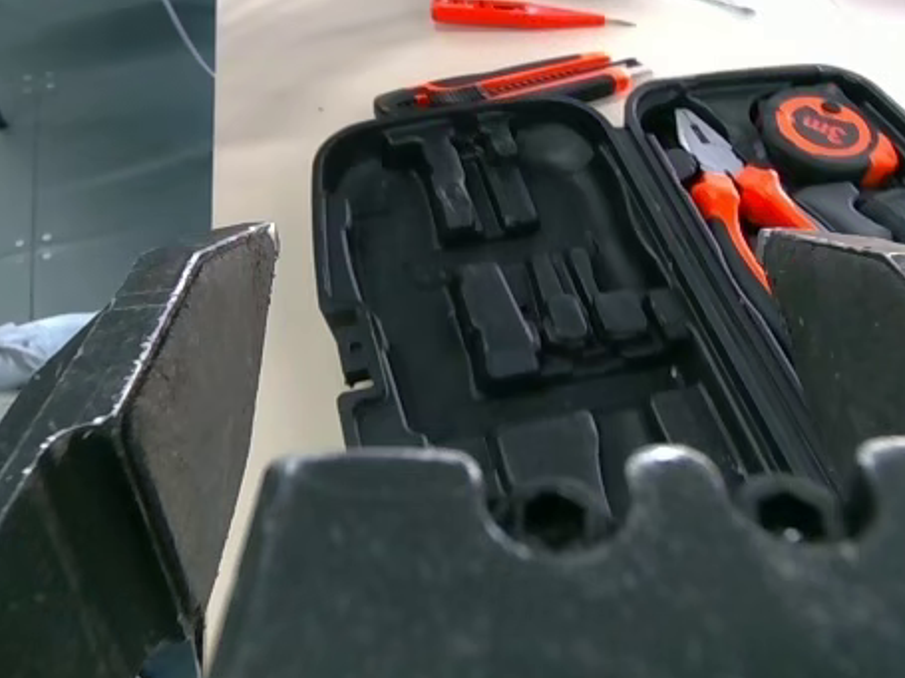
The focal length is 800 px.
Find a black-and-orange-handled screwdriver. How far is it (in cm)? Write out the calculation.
Location: (589, 76)
Endpoints: (387, 92), (649, 72)
Size in pixels = √((649 − 387)² + (92 − 72)²) = 263 px
Actual size ≈ 13.6 cm
Depth = focal length × actual size ÷ size in pixels = 800 × 13.6 ÷ 263 = 41.4 cm
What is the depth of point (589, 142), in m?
0.354
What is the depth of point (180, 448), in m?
0.066
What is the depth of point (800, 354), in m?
0.092
